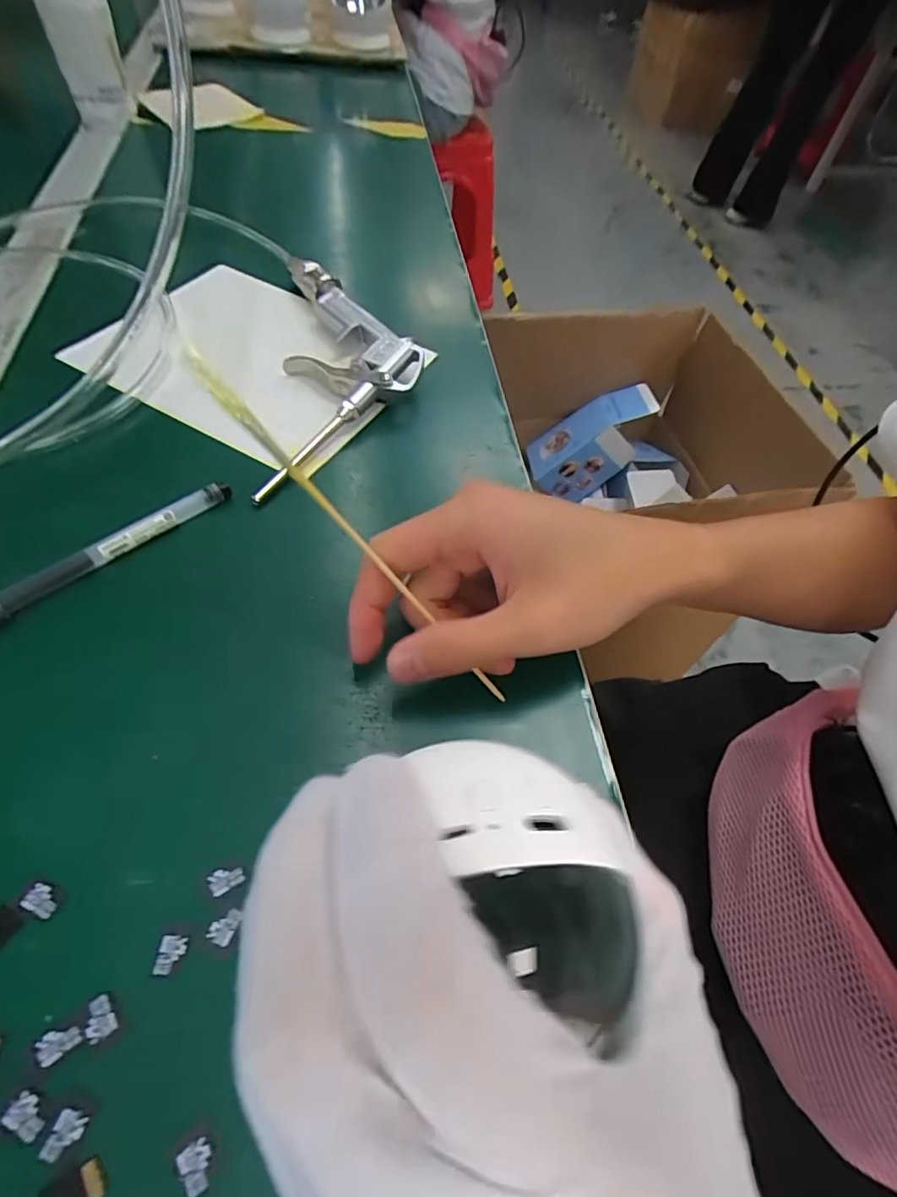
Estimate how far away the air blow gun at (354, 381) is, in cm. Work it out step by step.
Endpoints: (293, 256), (256, 507)
Actual size ≈ 15.8 cm
Size in pixels = sqrt((293 - 256)^2 + (507 - 256)^2) = 254 px
Focal length ≈ 550 px
Depth = focal length * actual size / size in pixels = 550 * 15.8 / 254 = 34.2 cm
